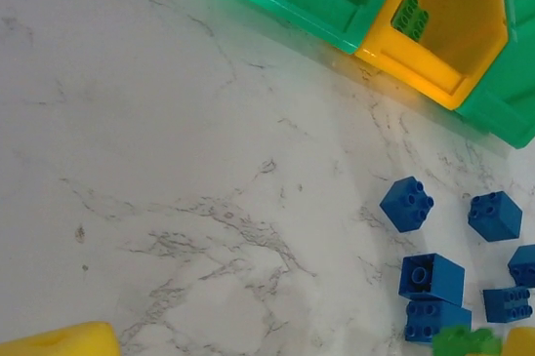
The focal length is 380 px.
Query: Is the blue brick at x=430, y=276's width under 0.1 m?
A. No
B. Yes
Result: B
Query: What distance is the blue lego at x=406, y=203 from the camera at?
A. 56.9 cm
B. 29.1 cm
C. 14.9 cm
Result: B
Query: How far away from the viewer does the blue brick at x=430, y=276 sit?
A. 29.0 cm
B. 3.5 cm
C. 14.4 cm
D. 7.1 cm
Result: A
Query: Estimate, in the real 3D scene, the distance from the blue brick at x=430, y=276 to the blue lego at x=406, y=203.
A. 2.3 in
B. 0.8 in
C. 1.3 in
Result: A
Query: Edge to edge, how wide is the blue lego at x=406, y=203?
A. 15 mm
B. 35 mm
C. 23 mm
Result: B
